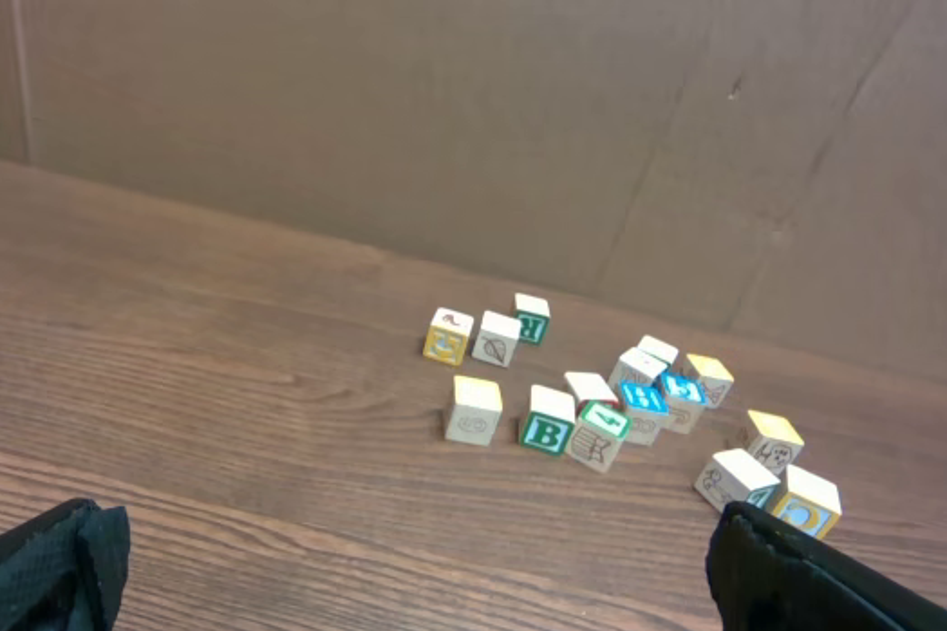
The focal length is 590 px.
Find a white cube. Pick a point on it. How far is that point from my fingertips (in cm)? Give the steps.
Where the fingertips would meet: pixel (390, 535), depth ≈ 9.5 cm
White cube: pixel (738, 480), depth ≈ 36.0 cm
Ahead = object depth − fingertip depth = 36.0 − 9.5 = 26.5 cm
Right of the fingertips ≈ 21.2 cm
Down from the fingertips ≈ 6.0 cm
Total distance = √(ahead² + right² + down²) = √(26.5² + 21.2² + 6.0²) = 34.5 cm
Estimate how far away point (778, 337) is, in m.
0.624
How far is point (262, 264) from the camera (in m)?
0.538
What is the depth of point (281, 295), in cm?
49.8
